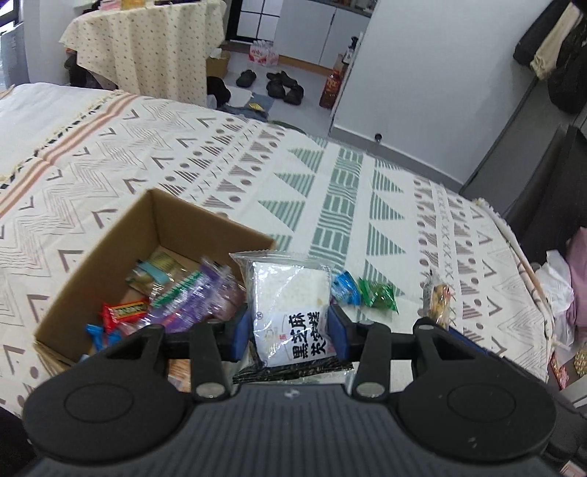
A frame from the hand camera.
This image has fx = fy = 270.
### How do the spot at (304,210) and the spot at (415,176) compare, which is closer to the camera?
The spot at (304,210).

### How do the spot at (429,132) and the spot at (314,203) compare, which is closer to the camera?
The spot at (314,203).

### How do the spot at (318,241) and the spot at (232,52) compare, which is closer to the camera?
The spot at (318,241).

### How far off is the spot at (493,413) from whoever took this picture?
1.6 inches.

